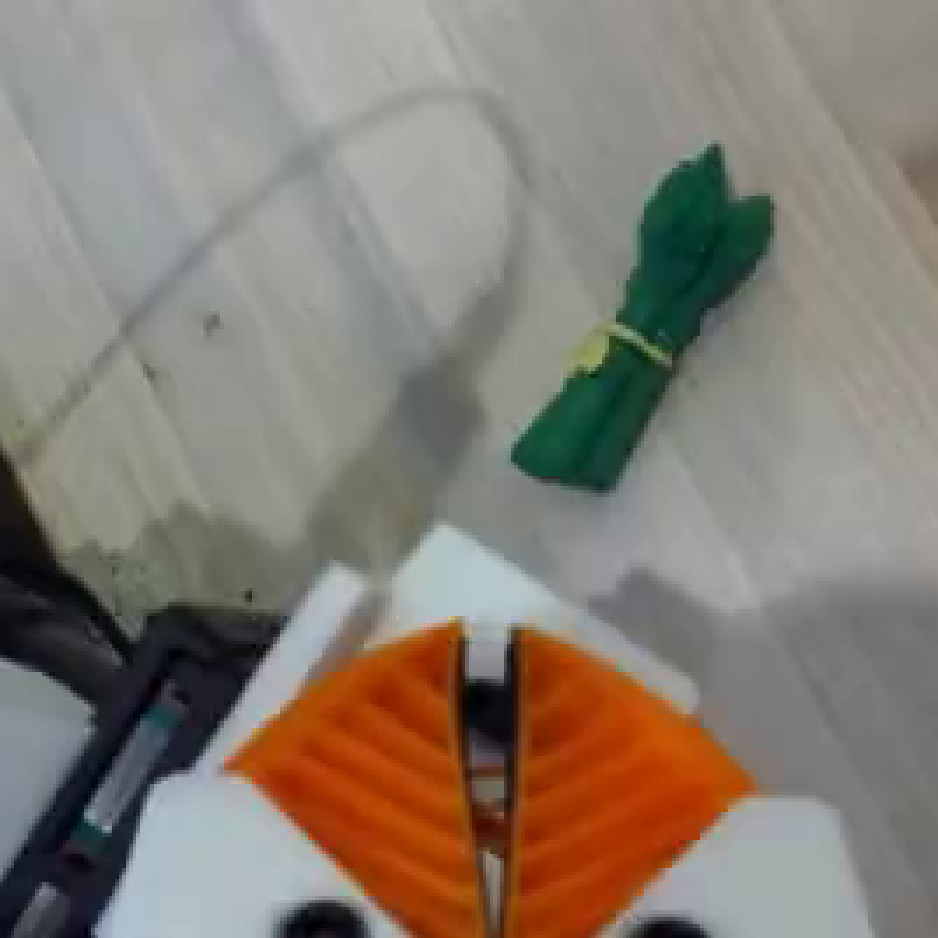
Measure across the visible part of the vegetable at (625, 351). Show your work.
True size ≈ 9.4 cm
Opposite edges: (542, 481), (731, 186)
Size in the image = √((731 - 542)² + (481 - 186)²) = 350 px
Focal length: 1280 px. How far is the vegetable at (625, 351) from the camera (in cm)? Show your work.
Depth = focal length · true size / size in the image = 1280 · 9.4 / 350 = 34.4 cm
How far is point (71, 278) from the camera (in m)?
0.42
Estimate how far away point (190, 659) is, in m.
0.20
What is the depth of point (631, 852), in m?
0.16
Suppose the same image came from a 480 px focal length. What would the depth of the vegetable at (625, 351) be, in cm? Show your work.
Depth = focal length · true size / size in the image = 480 · 9.4 / 350 = 12.9 cm
